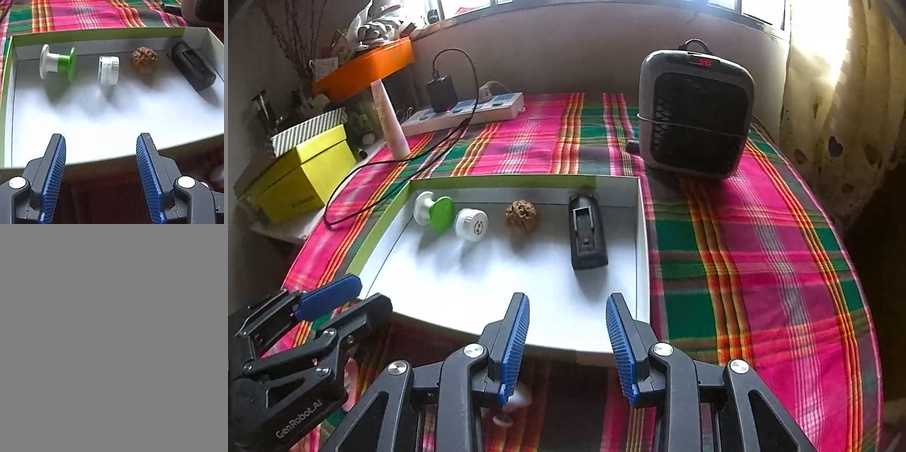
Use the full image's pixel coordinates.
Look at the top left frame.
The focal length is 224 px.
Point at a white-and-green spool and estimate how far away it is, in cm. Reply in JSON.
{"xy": [58, 62], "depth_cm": 21.0}
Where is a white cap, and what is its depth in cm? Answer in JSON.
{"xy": [109, 70], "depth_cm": 20.8}
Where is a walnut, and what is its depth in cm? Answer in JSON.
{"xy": [144, 56], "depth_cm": 22.8}
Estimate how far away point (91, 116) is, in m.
0.198
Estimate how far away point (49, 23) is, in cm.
29.9
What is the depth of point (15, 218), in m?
0.061
